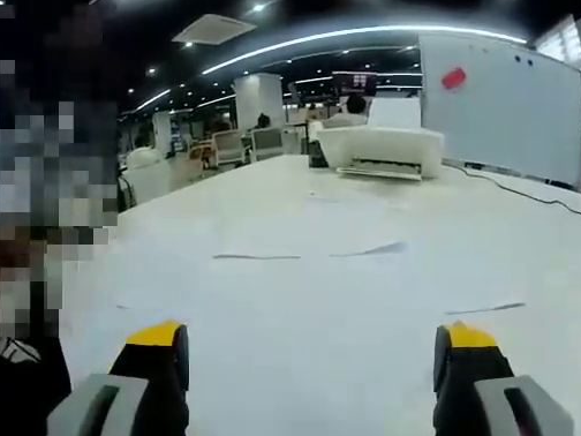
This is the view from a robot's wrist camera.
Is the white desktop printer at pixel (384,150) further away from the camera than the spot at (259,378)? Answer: yes
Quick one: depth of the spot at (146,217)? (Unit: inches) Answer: Around 22.5 inches.
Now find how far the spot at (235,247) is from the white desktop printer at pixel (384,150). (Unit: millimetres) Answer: Straight line: 586 millimetres.
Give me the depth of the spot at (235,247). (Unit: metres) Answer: Looks like 0.379 metres.
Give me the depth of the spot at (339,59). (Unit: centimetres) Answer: Roughly 476.4 centimetres from the viewpoint.
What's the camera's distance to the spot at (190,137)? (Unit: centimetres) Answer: Estimated at 510.7 centimetres.
